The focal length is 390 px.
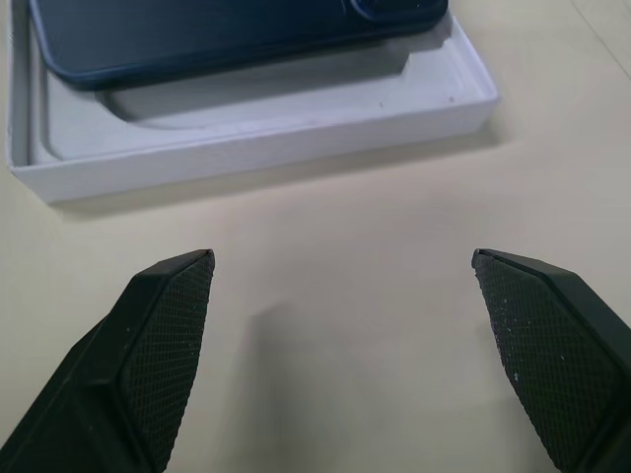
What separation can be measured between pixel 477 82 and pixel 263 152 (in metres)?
0.10

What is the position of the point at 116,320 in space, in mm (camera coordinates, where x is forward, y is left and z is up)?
(64, 32, -14)

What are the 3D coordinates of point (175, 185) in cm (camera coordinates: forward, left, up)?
(14.5, 5.0, 1.9)

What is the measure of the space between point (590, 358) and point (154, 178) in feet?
0.44

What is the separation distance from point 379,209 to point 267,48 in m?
0.07

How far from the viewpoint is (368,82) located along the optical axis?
0.565 ft

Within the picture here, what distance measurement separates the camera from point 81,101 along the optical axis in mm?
148

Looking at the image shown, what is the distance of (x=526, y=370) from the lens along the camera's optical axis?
0.250 feet

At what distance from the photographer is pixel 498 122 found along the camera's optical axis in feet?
0.57

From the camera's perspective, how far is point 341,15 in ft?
0.50

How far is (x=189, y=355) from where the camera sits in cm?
8.0

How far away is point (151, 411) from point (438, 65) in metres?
0.18

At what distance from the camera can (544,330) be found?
0.07 meters

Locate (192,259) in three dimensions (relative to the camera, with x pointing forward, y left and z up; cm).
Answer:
(8.9, 2.7, -0.5)

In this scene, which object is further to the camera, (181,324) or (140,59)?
(140,59)

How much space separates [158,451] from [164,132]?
11.7cm

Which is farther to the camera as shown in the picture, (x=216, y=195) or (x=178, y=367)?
(x=216, y=195)

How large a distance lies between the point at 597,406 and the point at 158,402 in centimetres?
7.0

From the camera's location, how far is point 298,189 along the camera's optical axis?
0.490ft

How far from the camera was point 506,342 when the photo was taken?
85 mm

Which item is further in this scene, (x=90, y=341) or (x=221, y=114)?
(x=221, y=114)
